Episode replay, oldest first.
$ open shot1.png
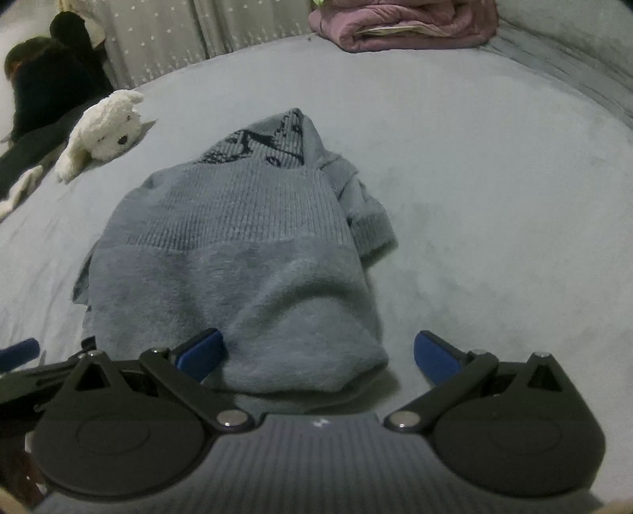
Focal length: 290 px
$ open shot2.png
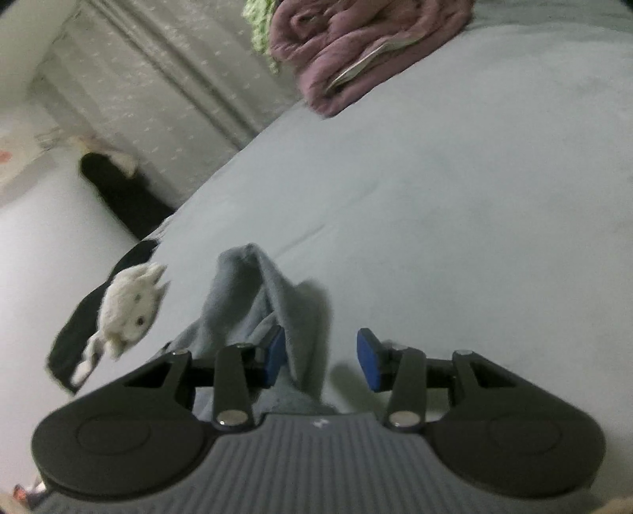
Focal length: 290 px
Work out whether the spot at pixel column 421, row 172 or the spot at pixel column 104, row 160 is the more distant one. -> The spot at pixel column 104, row 160
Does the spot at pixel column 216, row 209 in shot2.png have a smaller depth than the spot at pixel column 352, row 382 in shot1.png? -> No
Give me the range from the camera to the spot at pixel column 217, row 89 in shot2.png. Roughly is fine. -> 1732 mm
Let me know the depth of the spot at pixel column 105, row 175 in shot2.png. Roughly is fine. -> 1796 mm
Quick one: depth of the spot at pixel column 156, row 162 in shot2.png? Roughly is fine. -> 2001 mm
